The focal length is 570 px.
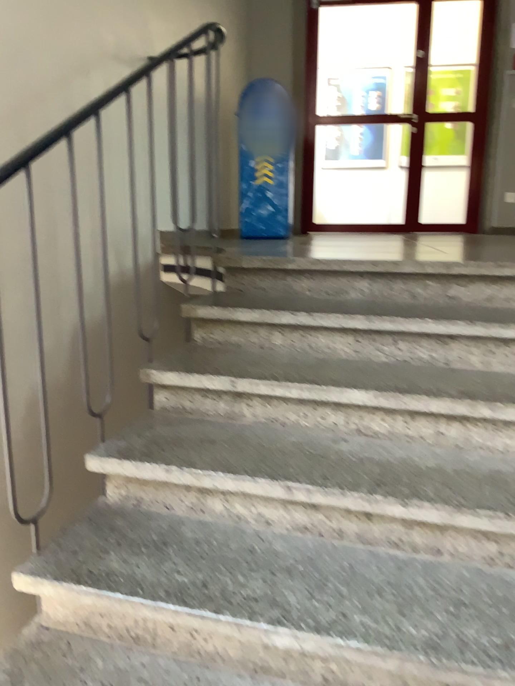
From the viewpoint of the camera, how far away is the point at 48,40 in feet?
6.28

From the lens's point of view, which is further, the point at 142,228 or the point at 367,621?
the point at 142,228

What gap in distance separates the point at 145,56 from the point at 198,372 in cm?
174

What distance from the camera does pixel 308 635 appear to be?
3.76ft

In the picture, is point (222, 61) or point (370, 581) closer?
point (370, 581)

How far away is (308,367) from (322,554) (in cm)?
63

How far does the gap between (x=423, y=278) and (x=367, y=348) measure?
0.42 metres

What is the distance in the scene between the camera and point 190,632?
126 cm

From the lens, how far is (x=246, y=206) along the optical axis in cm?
429

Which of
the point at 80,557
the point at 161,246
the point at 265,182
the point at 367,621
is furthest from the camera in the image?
the point at 265,182

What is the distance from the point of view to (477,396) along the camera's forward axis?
5.26 ft

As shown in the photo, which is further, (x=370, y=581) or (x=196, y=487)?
(x=196, y=487)

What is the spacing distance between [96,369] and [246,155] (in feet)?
8.06

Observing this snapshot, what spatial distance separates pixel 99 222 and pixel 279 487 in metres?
1.26

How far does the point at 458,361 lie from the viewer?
5.85 feet

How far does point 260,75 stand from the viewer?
456 cm

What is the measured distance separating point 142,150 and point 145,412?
1.44 m

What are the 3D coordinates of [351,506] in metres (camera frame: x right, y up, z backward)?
(0.23, -0.42, -1.40)

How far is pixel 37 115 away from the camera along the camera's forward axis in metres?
1.85

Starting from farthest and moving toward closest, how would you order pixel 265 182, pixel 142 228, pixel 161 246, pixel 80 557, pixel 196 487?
pixel 265 182 → pixel 142 228 → pixel 161 246 → pixel 196 487 → pixel 80 557

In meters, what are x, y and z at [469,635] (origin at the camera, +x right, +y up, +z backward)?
(0.42, -0.59, -1.12)

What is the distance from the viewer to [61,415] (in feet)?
6.92

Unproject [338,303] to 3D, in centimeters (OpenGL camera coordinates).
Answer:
(30, 12, -211)
